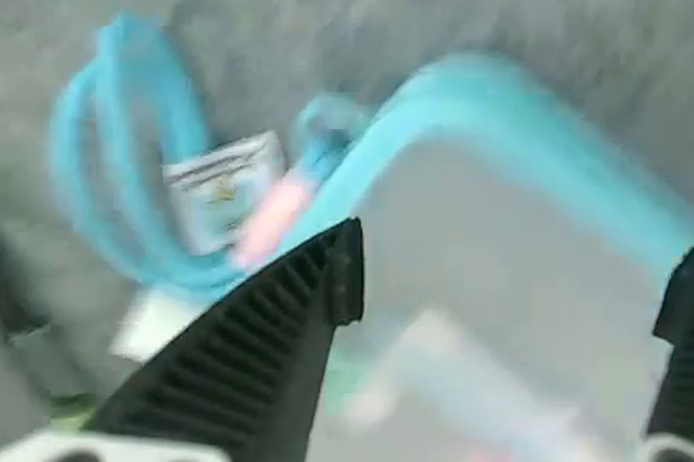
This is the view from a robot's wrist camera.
Q1. Teleop here, how wide is the small tag at [217, 187] so I can set the jaws, in centimetres?
A1. 3.1 cm.

Q2. Guess how far the small tag at [217, 187] is from the lens. In centimetres, please.
A2. 18.4 cm.

